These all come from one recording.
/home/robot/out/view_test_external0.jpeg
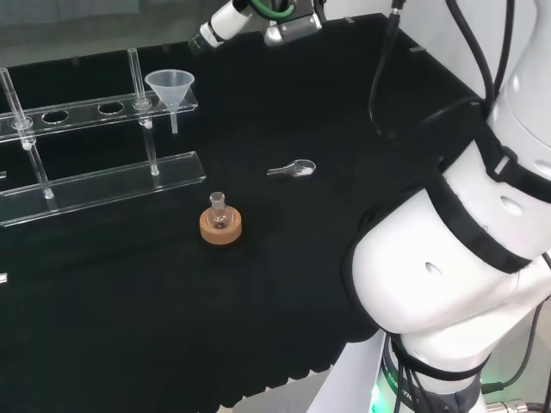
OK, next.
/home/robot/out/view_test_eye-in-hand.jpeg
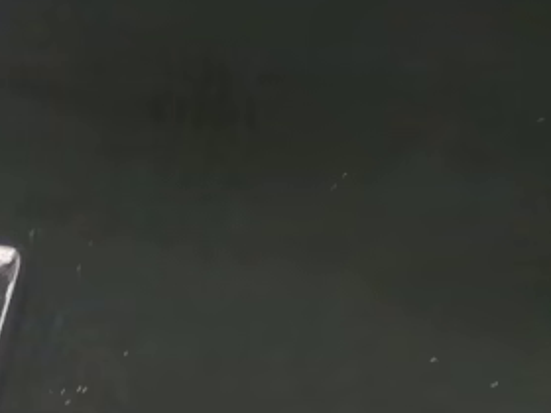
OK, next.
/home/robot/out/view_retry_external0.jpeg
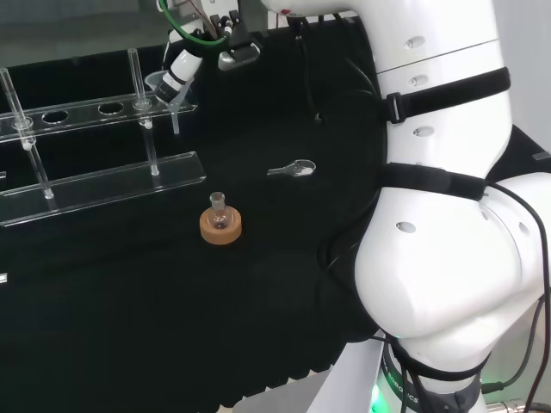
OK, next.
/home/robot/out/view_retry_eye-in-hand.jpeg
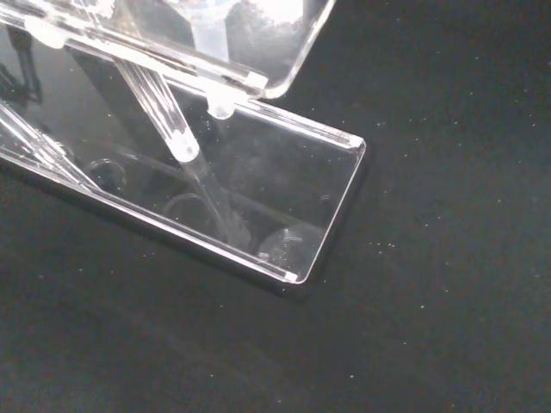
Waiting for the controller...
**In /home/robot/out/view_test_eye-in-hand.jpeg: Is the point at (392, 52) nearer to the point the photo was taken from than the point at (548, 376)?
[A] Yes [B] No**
[B] No

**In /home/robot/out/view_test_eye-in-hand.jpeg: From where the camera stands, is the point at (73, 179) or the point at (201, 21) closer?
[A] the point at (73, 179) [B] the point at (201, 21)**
[A] the point at (73, 179)

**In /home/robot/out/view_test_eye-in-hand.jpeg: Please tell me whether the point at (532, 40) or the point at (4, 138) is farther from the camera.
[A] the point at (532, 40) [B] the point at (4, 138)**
[A] the point at (532, 40)

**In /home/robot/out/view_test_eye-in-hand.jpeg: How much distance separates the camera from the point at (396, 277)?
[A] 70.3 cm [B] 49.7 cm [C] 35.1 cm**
[B] 49.7 cm

